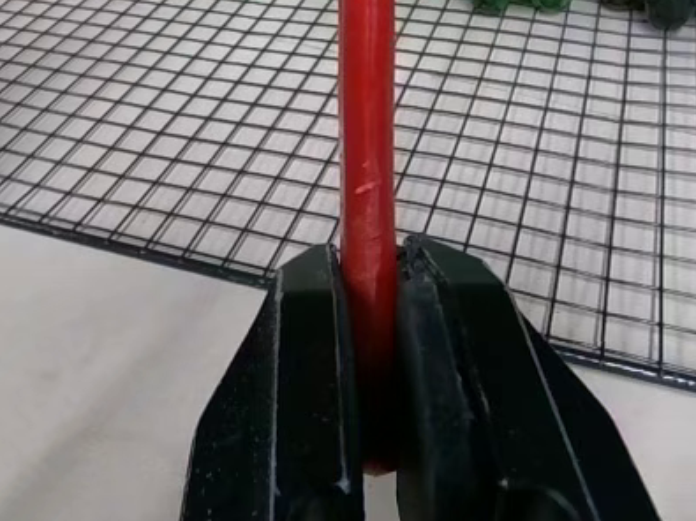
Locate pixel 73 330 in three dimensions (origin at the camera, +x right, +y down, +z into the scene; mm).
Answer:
(-73, 19, 183)

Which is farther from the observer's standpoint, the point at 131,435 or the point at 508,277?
the point at 508,277

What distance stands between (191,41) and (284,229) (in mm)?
124

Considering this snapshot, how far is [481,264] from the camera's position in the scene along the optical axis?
8.3 cm

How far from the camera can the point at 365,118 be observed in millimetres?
79

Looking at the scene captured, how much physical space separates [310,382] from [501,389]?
0.02 m

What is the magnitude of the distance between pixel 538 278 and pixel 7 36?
24.8 centimetres

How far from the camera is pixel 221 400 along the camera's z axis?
0.07m

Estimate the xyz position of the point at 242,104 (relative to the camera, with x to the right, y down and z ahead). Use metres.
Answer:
(-0.039, -0.058, 0.252)

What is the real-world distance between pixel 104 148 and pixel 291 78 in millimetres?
76

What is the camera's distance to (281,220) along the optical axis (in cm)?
20.9

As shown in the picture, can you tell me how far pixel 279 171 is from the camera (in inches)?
8.87

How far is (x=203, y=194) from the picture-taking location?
219 mm

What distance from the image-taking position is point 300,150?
0.23 metres

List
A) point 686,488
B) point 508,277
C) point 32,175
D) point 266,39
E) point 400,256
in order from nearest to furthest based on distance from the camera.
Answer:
point 400,256
point 686,488
point 508,277
point 32,175
point 266,39

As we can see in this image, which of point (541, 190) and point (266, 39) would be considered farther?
point (266, 39)

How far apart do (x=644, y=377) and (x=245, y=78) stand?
0.17 m

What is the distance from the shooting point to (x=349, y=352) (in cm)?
7.1

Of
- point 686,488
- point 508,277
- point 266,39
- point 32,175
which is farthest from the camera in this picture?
point 266,39

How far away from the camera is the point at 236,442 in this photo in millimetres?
64

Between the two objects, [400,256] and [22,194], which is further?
[22,194]

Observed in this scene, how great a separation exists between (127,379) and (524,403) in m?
0.13

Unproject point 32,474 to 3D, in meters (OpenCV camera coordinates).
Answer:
(-0.072, 0.049, 0.157)
